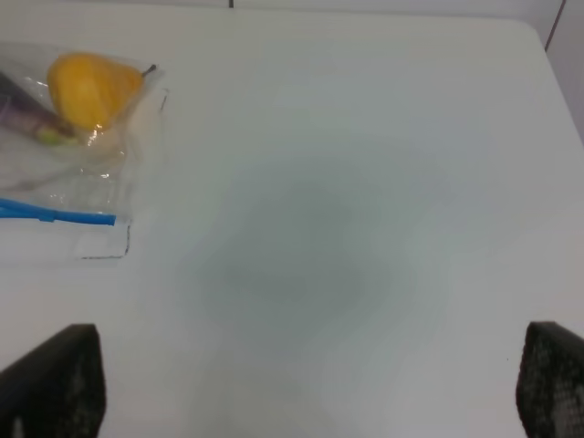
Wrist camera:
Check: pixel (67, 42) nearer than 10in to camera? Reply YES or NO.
NO
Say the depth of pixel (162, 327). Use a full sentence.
Relative to the camera, pixel (162, 327) sits at a depth of 16.6in.
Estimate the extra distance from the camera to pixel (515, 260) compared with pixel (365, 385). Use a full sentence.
In this image, pixel (515, 260) is behind pixel (365, 385) by roughly 2.8in.
